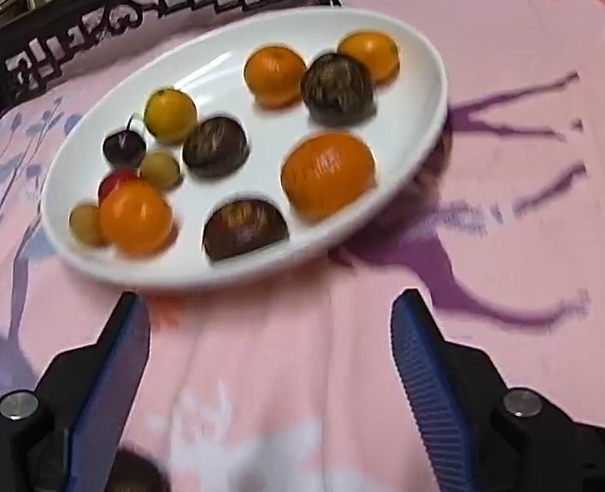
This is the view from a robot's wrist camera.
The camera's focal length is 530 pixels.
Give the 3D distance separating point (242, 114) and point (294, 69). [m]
The estimated distance from point (294, 69) to point (242, 114) is 0.050 m.
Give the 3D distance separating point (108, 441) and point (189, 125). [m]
The estimated distance from point (189, 125) to point (108, 441) is 0.269 m.
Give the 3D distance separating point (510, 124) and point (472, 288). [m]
The estimated distance from point (472, 288) to point (510, 124) is 0.110 m.
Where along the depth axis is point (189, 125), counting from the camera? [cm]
Point (189, 125) is at a depth of 32.8 cm.
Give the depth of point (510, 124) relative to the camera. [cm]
In this image, the depth of point (510, 124) is roughly 27.4 cm.
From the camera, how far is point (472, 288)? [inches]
The depth of point (472, 288) is 8.7 in.
